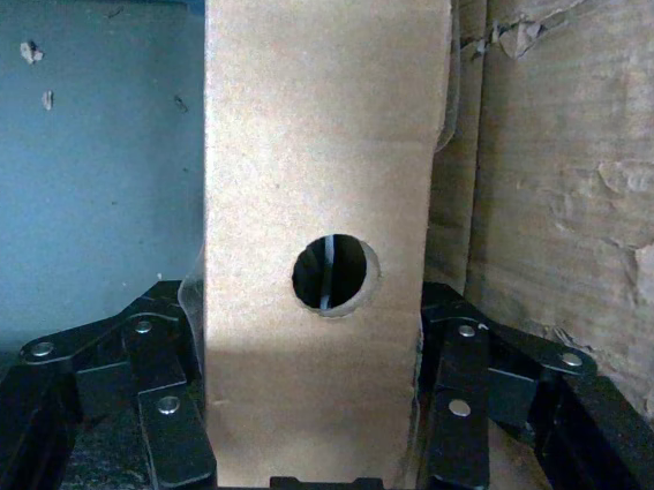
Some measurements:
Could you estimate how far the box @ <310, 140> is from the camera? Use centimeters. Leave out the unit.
10.8
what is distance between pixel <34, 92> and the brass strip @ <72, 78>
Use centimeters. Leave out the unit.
not in the image
